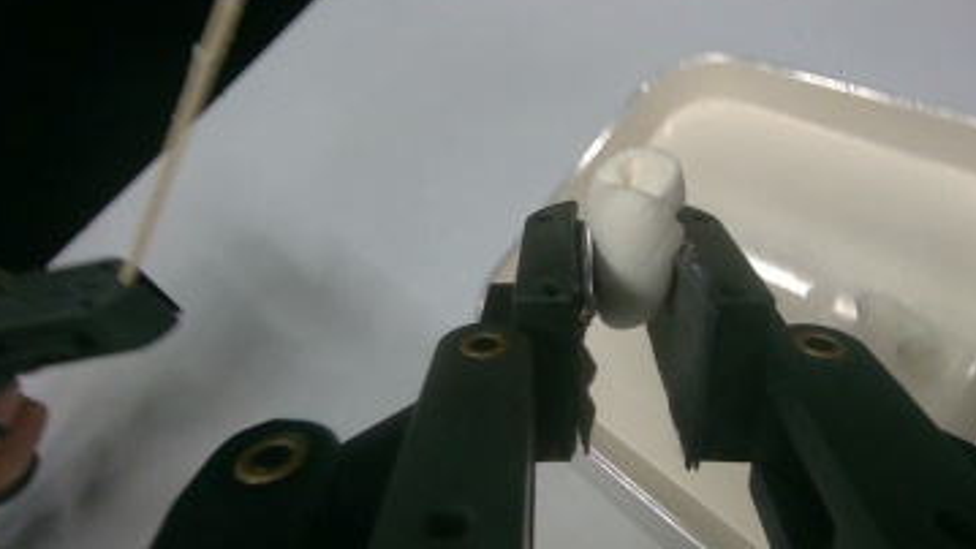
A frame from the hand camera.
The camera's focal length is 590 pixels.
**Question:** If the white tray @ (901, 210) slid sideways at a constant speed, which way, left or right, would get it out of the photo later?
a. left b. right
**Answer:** a

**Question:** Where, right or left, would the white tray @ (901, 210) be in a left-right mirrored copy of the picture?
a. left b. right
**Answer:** a

